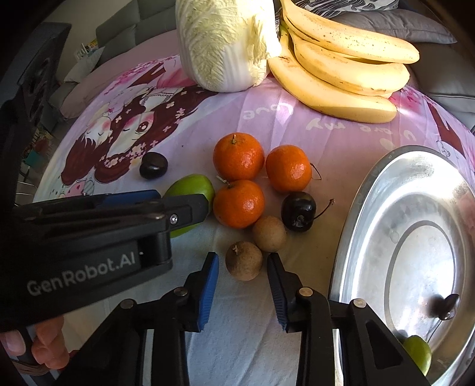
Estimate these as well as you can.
Question: Trading the positions of the stemmed dark cherry @ (298, 211) and the dark round fruit @ (153, 165), which of them, the stemmed dark cherry @ (298, 211) or the dark round fruit @ (153, 165), moves to the right?
(1) the dark round fruit
(2) the stemmed dark cherry
Answer: (1)

Question: If the brown longan and the dark round fruit @ (153, 165) swapped places, which way would the dark round fruit @ (153, 165) have to move across the image, right or left?
(1) left
(2) right
Answer: (2)

Question: Using clock directions with 12 straight ahead, is the silver plate @ (356, 208) nearer 9 o'clock or 3 o'clock for someone behind the camera facing the same way?
(1) 3 o'clock
(2) 9 o'clock
Answer: (1)

Question: If the picture were flipped upside down, would the brown longan be above the dark round fruit @ (153, 165)?
(1) no
(2) yes
Answer: (2)

